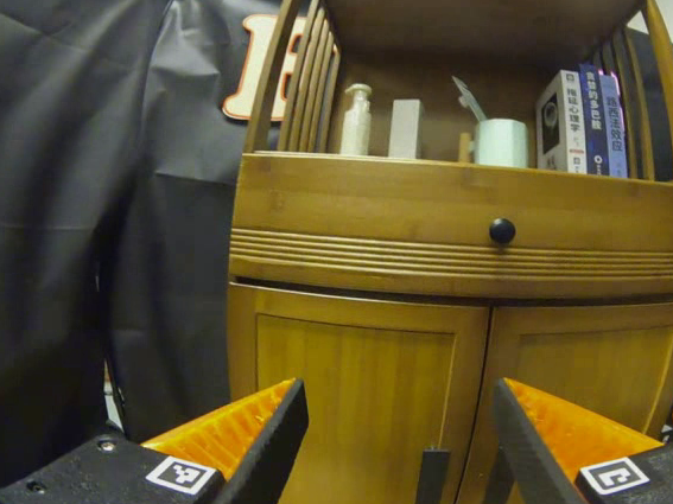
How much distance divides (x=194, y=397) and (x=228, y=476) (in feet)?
2.71

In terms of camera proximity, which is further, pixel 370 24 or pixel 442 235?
pixel 370 24

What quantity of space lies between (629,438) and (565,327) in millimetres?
282

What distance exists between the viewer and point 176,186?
76.8 centimetres

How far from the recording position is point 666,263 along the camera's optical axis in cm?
29.0

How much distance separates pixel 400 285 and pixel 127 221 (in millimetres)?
643

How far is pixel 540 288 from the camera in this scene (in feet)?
1.05

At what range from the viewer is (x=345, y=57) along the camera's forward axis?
72.7 centimetres

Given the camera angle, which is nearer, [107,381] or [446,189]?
[446,189]

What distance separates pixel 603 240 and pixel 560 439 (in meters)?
0.30

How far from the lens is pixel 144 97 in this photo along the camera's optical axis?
2.469 ft

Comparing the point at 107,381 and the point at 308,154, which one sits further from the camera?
the point at 107,381

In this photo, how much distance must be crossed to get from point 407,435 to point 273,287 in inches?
8.93

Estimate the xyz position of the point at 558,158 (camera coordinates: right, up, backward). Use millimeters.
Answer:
(363, 171, -530)

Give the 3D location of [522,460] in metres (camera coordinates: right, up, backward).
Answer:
(0.055, -0.080, -0.095)

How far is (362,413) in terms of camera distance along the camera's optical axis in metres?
0.37

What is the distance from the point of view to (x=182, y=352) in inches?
30.50

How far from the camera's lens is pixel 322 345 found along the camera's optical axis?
0.37 m

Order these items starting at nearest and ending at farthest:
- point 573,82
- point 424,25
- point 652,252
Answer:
1. point 652,252
2. point 573,82
3. point 424,25

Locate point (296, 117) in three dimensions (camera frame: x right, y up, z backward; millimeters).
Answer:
(-70, 236, -562)

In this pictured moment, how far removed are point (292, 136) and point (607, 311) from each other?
0.51 metres

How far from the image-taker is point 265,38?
82.0cm

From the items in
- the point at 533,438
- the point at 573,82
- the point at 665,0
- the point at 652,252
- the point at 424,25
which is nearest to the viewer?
the point at 533,438
